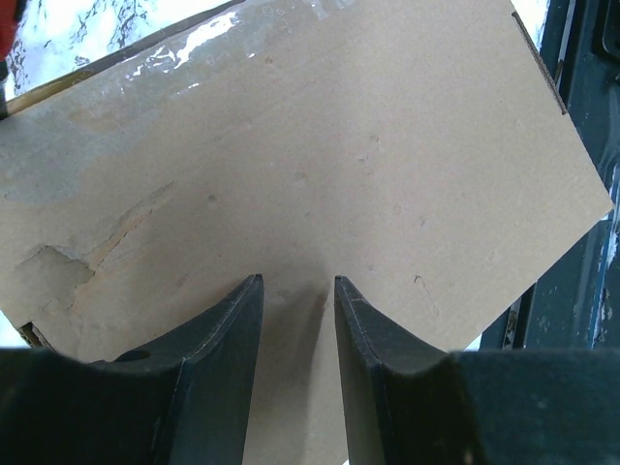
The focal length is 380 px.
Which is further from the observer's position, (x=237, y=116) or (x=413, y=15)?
(x=413, y=15)

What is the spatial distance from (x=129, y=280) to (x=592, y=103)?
1.144 ft

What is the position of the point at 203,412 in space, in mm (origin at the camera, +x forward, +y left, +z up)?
(72, 21, -33)

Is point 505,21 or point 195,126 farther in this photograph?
point 505,21

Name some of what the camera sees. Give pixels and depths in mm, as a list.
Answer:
- express box (369, 145): 166 mm

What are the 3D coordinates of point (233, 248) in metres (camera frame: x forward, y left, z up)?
(0.149, 0.031, -0.004)

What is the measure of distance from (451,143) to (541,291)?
164 mm

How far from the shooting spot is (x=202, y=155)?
0.478 ft

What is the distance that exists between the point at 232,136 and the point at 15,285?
0.091 metres

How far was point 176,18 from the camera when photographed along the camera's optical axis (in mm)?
202

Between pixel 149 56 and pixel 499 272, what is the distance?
18.0cm

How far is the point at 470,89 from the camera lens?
0.181m

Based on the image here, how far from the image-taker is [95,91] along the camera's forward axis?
134 mm

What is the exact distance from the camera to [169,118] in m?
0.142

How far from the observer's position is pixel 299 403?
6.10 inches

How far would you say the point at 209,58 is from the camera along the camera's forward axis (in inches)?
5.80

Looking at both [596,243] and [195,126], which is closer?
[195,126]

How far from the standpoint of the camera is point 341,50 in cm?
16.3
